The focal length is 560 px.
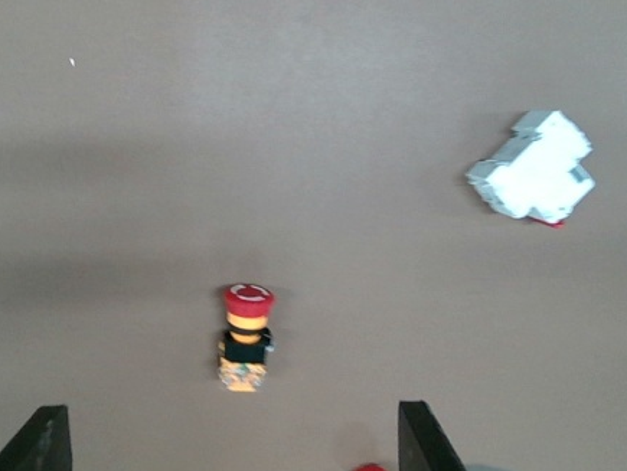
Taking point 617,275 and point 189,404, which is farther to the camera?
point 617,275

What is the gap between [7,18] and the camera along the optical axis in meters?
0.365

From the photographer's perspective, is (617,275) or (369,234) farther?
(617,275)

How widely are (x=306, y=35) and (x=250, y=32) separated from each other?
0.137ft

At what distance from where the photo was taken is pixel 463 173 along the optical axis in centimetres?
45.4

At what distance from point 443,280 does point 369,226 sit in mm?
79

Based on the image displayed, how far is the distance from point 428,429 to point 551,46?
39.9cm

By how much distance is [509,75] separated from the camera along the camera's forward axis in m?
0.443

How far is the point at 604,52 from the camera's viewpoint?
0.453 meters

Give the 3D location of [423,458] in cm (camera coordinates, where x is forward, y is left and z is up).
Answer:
(12.7, -2.4, -4.9)

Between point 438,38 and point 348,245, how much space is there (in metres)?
0.174

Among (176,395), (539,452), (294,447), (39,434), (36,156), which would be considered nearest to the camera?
(39,434)

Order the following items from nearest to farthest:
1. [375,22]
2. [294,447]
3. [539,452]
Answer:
[375,22], [294,447], [539,452]

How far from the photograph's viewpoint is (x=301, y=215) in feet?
1.432

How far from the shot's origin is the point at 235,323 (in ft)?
1.370

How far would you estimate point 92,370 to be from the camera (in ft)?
1.418

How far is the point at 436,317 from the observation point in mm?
478

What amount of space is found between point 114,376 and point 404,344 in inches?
9.36

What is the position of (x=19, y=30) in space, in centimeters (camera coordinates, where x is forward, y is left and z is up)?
(36.8, 20.6, 14.3)

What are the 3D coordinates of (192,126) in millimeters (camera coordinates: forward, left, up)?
(406, 90, 81)

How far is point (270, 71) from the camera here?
1.338 feet

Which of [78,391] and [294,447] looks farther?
[294,447]

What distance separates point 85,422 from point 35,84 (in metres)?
0.266
